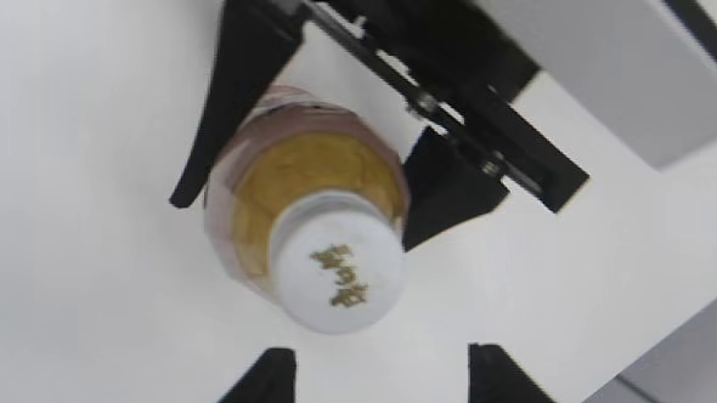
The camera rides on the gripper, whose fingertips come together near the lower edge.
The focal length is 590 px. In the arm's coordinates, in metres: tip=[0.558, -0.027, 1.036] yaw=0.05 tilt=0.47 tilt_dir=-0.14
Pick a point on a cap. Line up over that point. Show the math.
Cap: pixel (337, 273)
Going straight down, the gripper lands at: (319, 309)
Gap right in the image ≈ 0.005 m
Gap up in the image ≈ 0.009 m
Image right, in the arm's axes = (cos(yaw), sin(yaw)) = (cos(0.05), sin(0.05)) = (0.999, 0.050)
Image up, in the arm's axes = (-sin(yaw), cos(yaw)) = (-0.050, 0.999)
Move = gap right × image right + gap up × image up = 0.005 × (0.999, 0.050) + 0.009 × (-0.050, 0.999) = (0.005, 0.009) m
New position = tip + move = (0.558, -0.027) + (0.005, 0.009) = (0.563, -0.018) m
Length of the move = √(0.005² + 0.009²) = 0.010 m
Already lined up (within 0.02 m)? 0.010 < 0.02, so yes
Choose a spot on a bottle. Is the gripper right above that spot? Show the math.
Bottle: pixel (263, 183)
Going straight down, the gripper lands at: (319, 309)
Gap right in the image ≈ 0.004 m
Gap up in the image ≈ 0.014 m
Image right, in the arm's axes = (cos(yaw), sin(yaw)) = (cos(0.05), sin(0.05)) = (0.999, 0.050)
Image up, in the arm's axes = (-sin(yaw), cos(yaw)) = (-0.050, 0.999)
Move = gap right × image right + gap up × image up = 0.004 × (0.999, 0.050) + 0.014 × (-0.050, 0.999) = (0.003, 0.014) m
New position = tip + move = (0.558, -0.027) + (0.003, 0.014) = (0.561, -0.013) m
Length of the move = √(0.003² + 0.014²) = 0.014 m
Lined up (within 0.02 m)? 0.014 < 0.02, so yes
